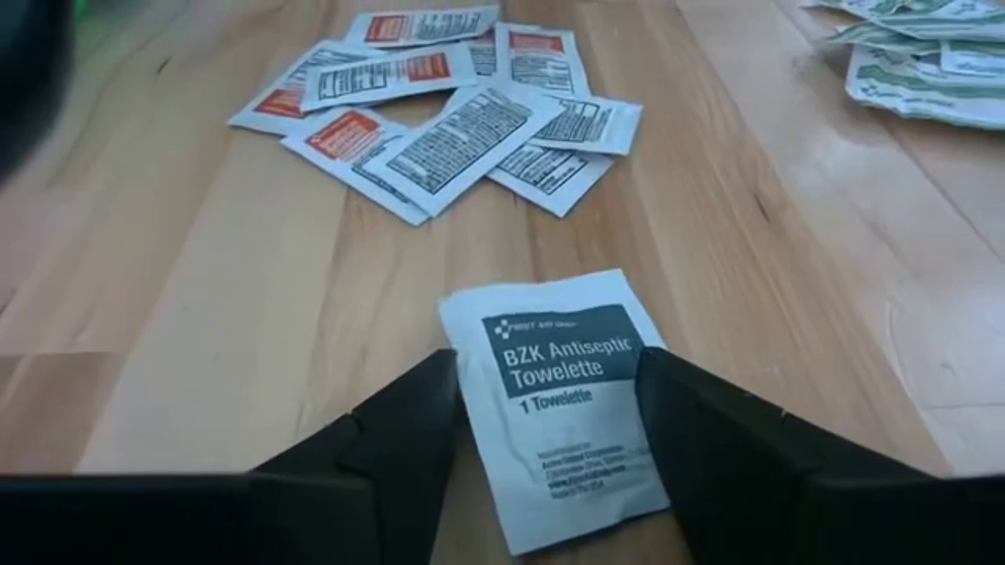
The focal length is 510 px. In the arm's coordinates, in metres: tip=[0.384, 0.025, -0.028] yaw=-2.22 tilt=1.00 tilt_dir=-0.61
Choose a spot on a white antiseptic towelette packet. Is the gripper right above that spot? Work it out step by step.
White antiseptic towelette packet: at (548, 399)
Where the gripper would land: (552, 375)
Offset right in the picture ≈ -0.001 m
Offset up in the picture ≈ -0.006 m
Picture right, in the arm's axes = (cos(yaw), sin(yaw)) = (cos(-2.22), sin(-2.22)) = (-0.605, -0.797)
Picture up, in the arm's axes = (-sin(yaw), cos(yaw)) = (0.797, -0.605)
Move = offset right × picture right + offset up × picture up = -0.001 × (-0.605, -0.797) + (-0.006) × (0.797, -0.605) = (-0.004, 0.004) m
Goal = tip + move = (0.384, 0.025) + (-0.004, 0.004) = (0.380, 0.029) m
Distance to move = √((-0.004)² + 0.004²) = 0.006 m
Lined up (within 0.02 m)? 0.006 < 0.02, so yes
